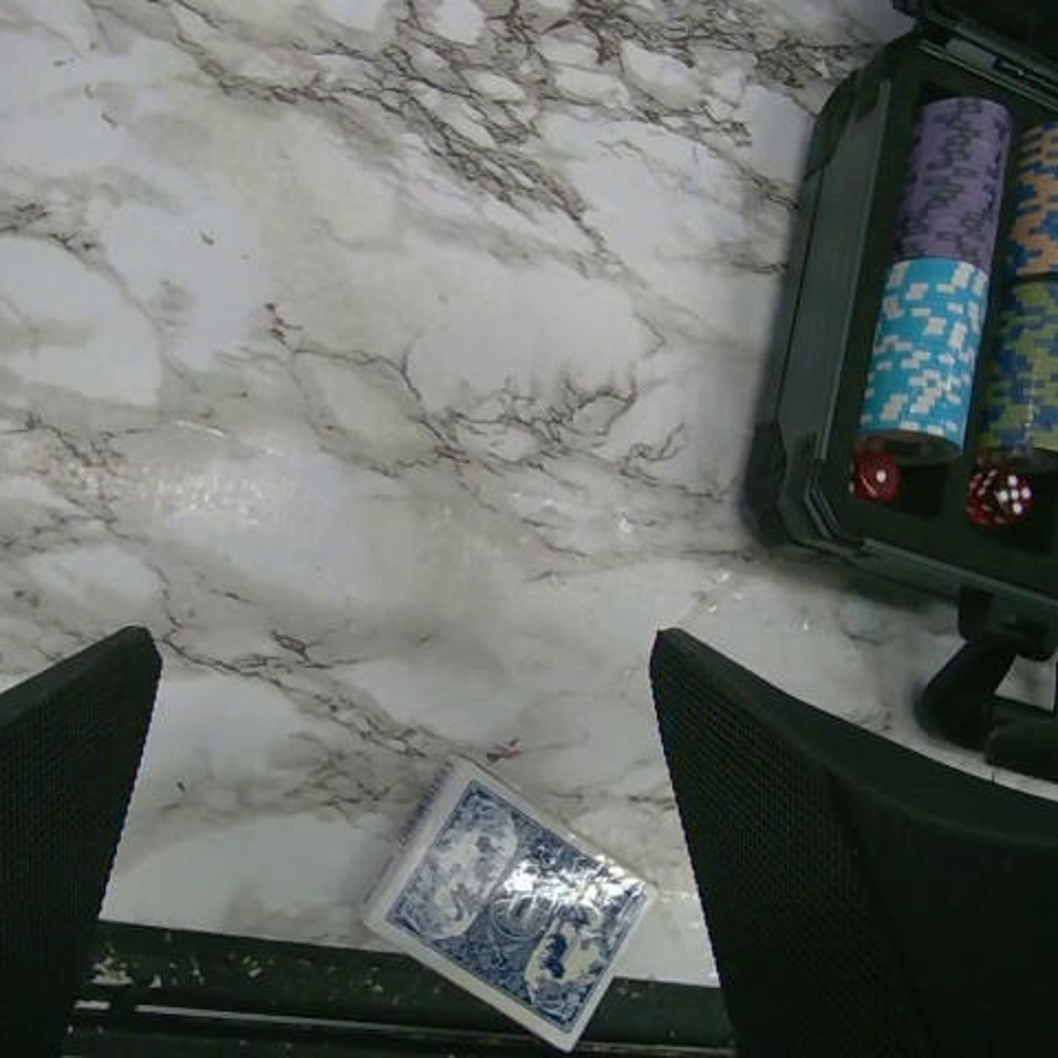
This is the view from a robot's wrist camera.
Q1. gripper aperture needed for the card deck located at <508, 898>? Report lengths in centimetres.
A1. 6.3

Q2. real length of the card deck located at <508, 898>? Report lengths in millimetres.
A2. 91

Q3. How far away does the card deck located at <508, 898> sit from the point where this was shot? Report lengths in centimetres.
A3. 30.0

